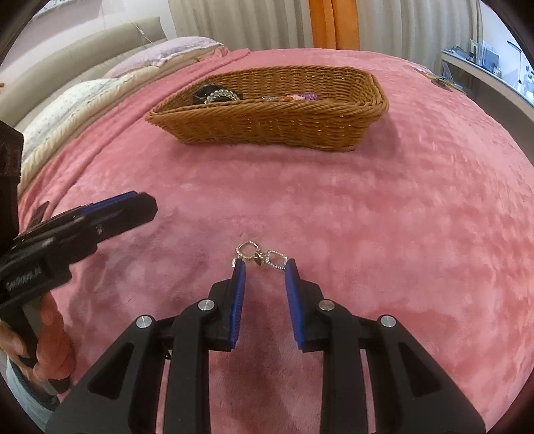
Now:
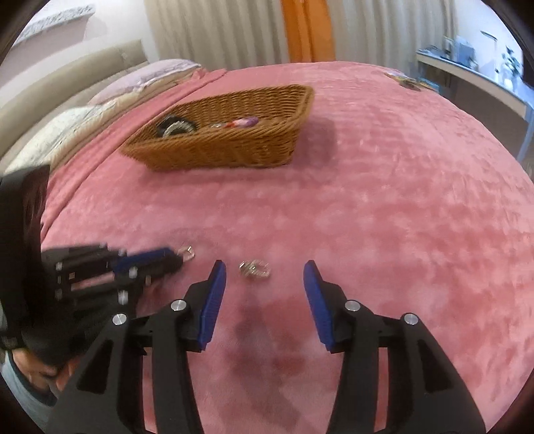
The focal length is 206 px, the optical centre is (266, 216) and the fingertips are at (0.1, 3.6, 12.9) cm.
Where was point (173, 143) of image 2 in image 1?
[220, 110]
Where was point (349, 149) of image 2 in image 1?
[411, 143]
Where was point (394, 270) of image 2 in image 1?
[470, 274]
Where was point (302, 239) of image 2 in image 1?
[391, 236]
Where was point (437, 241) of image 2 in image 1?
[494, 247]
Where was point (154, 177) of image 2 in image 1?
[188, 150]
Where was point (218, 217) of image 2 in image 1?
[287, 204]
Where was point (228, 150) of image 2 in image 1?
[294, 125]
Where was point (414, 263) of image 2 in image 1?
[481, 268]
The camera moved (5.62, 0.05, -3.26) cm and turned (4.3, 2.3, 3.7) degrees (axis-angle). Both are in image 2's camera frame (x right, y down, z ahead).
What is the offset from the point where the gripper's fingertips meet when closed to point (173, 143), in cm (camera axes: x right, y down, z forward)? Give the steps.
Match in image 1: (220, 110)
Lens distortion: too large to triangulate
Depth by eye: about 20.7 cm
Right of the camera: about -10.6 cm
Down from the camera: about -8.4 cm
From the fingertips = (right, down, depth) - fingertips = (-10.6, -8.4, 20.7) - (0.1, 3.6, 12.9) = (-10.7, -12.0, 7.8) cm
Is that point where the fingertips would close? no
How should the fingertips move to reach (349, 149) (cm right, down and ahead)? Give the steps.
Match in image 1: (411, 143)
Lens distortion: too large to triangulate
Depth by eye: about 23.9 cm
Right of the camera: about 10.7 cm
Down from the camera: about -8.7 cm
From the fingertips = (right, down, depth) - fingertips = (10.7, -8.7, 23.9) - (0.1, 3.6, 12.9) = (10.6, -12.3, 11.0) cm
Is that point where the fingertips would close? no
